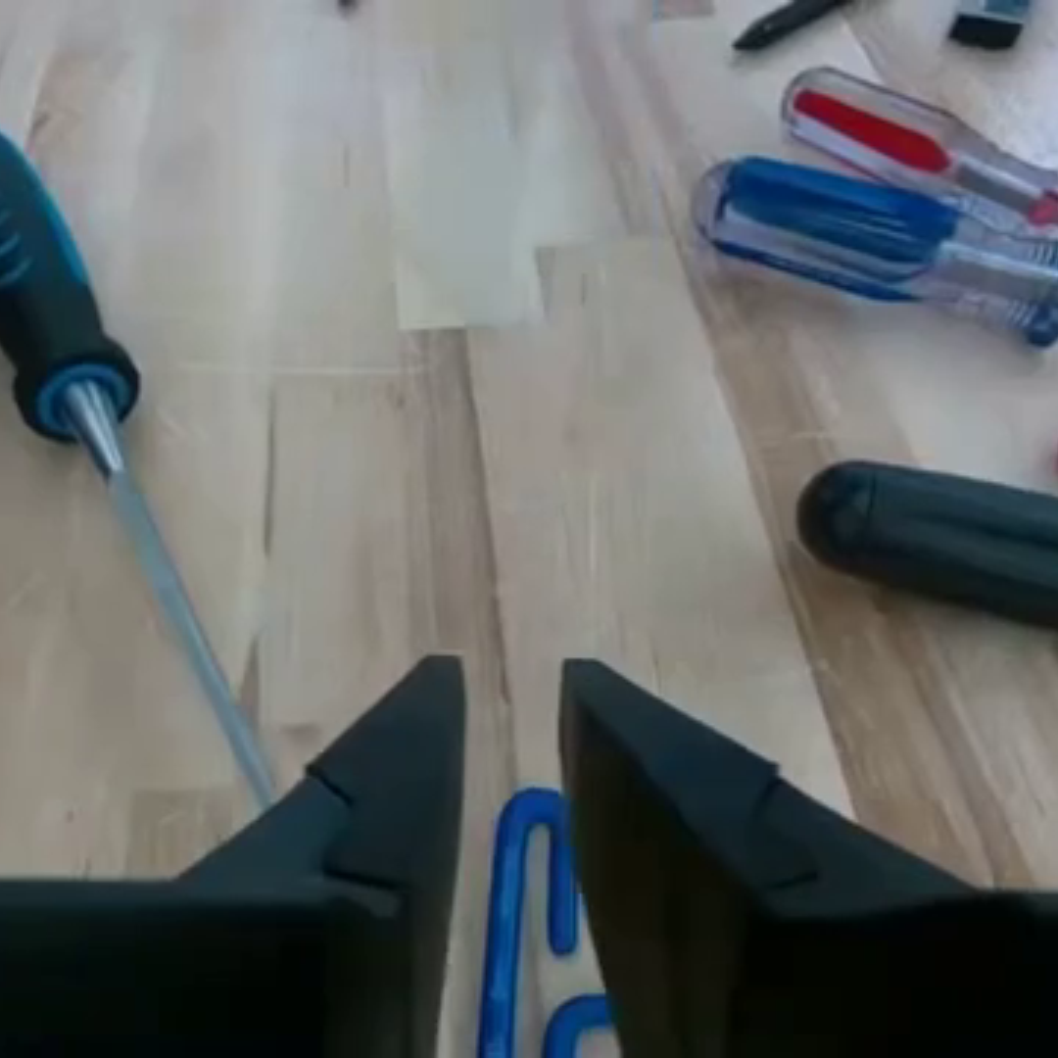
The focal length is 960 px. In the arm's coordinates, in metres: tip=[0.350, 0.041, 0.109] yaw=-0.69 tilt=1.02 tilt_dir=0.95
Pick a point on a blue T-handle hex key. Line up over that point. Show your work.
Blue T-handle hex key: at (506, 891)
Spot straight below the gripper: (540, 947)
Gap right in the image ≈ -0.005 m
Gap up in the image ≈ 0.010 m
Image right, in the arm's axes = (cos(yaw), sin(yaw)) = (cos(-0.69), sin(-0.69)) = (0.771, -0.637)
Image up, in the arm's axes = (-sin(yaw), cos(yaw)) = (0.637, 0.771)
Move = gap right · image right + gap up · image up = -0.005 · (0.771, -0.637) + 0.010 · (0.637, 0.771) = (0.003, 0.011) m
New position = tip + move = (0.350, 0.041) + (0.003, 0.011) = (0.353, 0.052) m
Distance to move = √(0.003² + 0.011²) = 0.011 m
Lined up before the move (within 0.02 m)? 0.011 < 0.02, so yes
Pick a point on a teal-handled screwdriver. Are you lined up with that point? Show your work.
Teal-handled screwdriver: at (30, 242)
Spot straight below the gripper: (540, 947)
Gap right in the image ≈ -0.127 m
Gap up in the image ≈ 0.178 m
Image right, in the arm's axes = (cos(yaw), sin(yaw)) = (cos(-0.69), sin(-0.69)) = (0.771, -0.637)
Image up, in the arm's axes = (-sin(yaw), cos(yaw)) = (0.637, 0.771)
Move = gap right · image right + gap up · image up = -0.127 · (0.771, -0.637) + 0.178 · (0.637, 0.771) = (0.015, 0.218) m
New position = tip + move = (0.350, 0.041) + (0.015, 0.218) = (0.365, 0.259) m
Distance to move = √(0.015² + 0.218²) = 0.219 m
Lined up (within 0.02 m)? 0.219 ≥ 0.02, so no
